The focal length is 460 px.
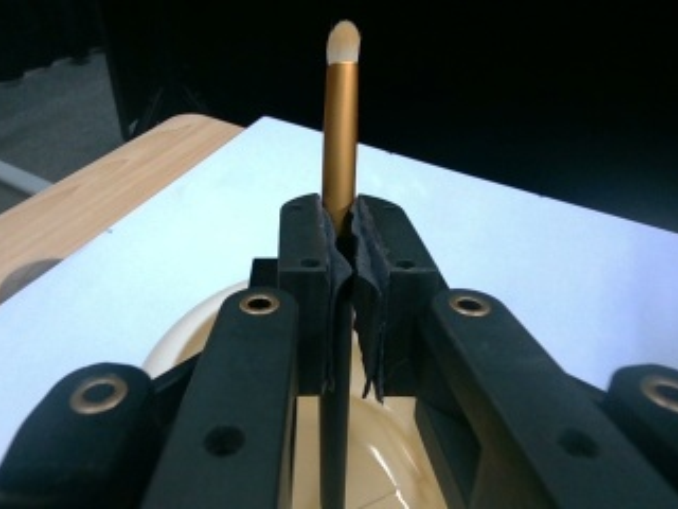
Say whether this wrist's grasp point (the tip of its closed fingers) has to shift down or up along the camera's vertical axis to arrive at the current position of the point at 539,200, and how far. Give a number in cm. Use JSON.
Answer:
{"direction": "up", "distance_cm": 4.5}

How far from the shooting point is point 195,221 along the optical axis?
0.31 meters

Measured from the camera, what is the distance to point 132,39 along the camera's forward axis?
1.22 metres

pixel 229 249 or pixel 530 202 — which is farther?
pixel 530 202

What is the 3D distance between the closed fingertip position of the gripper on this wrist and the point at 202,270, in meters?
0.19

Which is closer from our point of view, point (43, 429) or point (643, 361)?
point (43, 429)

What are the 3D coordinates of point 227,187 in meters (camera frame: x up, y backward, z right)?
(0.050, -0.343, -0.084)

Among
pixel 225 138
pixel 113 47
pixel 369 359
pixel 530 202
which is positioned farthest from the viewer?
pixel 113 47

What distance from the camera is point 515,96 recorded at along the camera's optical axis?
662 millimetres

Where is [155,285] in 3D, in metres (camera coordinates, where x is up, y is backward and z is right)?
(-0.018, -0.263, -0.108)

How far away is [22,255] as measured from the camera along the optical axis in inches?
11.54

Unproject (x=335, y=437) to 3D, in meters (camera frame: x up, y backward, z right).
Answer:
(-0.044, -0.110, -0.001)

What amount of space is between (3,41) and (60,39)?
0.846 feet

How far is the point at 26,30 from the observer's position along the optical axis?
178.0 centimetres

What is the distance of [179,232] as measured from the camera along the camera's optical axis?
30.0cm

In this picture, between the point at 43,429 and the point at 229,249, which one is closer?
the point at 43,429

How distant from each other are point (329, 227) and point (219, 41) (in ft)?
3.90

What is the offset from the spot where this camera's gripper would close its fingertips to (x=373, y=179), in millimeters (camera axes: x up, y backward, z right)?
(62, -260, 25)

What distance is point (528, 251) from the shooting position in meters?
0.33

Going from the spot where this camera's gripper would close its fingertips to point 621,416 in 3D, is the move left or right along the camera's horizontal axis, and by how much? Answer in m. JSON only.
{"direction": "right", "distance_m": 0.035}

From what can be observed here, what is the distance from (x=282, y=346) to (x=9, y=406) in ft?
0.66

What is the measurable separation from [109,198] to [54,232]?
0.05 metres

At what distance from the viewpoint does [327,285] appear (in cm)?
8.3

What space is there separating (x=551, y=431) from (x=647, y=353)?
0.26m

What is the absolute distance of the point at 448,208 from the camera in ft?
1.16

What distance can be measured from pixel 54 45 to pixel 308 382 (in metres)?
2.39

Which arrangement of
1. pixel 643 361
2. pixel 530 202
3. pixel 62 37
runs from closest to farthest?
pixel 643 361
pixel 530 202
pixel 62 37
